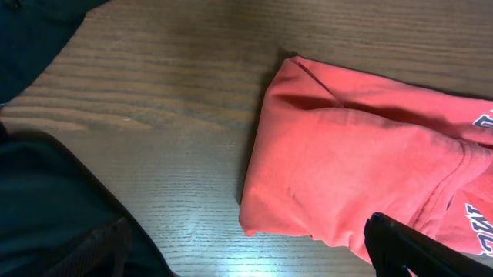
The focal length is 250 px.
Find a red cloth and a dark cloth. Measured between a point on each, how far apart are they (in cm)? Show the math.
Red cloth: pixel (373, 145), depth ≈ 22.9 cm
Dark cloth: pixel (40, 22), depth ≈ 22.4 cm
Offset across the image ≈ 32.3 cm
Depth offset = 22.9 - 22.4 = 0.5 cm
Distance = √(offset across the image² + depth offset²) = √(32.3² + 0.5²) = 32.3 cm
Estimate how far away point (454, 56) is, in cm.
28.3
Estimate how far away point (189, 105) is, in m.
0.25
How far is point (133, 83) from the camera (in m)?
0.25
